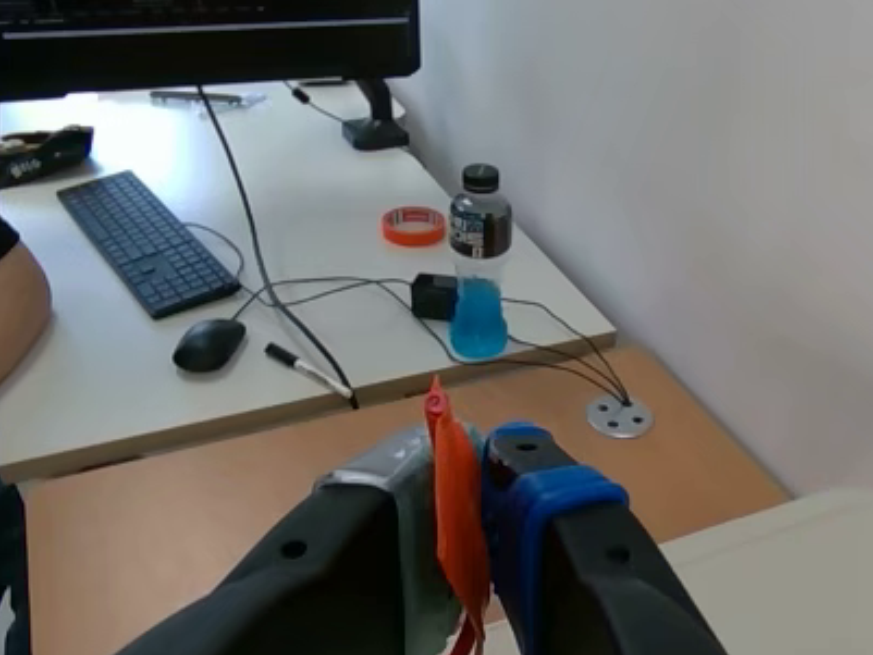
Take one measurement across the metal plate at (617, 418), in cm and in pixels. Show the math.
Real size ~ 7.1 cm
Opposite edges: (589, 410), (651, 426)
Size in pixels = sqrt((651 - 589)**2 + (426 - 410)**2) = 64 px
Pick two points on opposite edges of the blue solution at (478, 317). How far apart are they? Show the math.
Real size ~ 9.2 cm
Opposite edges: (478, 279), (478, 357)
Size in pixels = 357 - 279 = 78 px
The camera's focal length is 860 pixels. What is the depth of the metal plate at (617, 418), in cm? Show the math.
Depth = focal length * real size / size in pixels = 860 * 7.1 / 64 = 95.4 cm
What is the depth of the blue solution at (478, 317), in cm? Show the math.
Depth = focal length * real size / size in pixels = 860 * 9.2 / 78 = 101.4 cm
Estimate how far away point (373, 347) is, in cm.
100.7
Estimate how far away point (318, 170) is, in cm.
136.2
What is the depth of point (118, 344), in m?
0.974
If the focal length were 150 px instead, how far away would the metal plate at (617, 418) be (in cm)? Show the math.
Depth = focal length * real size / size in pixels = 150 * 7.1 / 64 = 16.6 cm
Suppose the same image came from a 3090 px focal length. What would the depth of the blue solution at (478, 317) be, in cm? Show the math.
Depth = focal length * real size / size in pixels = 3090 * 9.2 / 78 = 364.5 cm
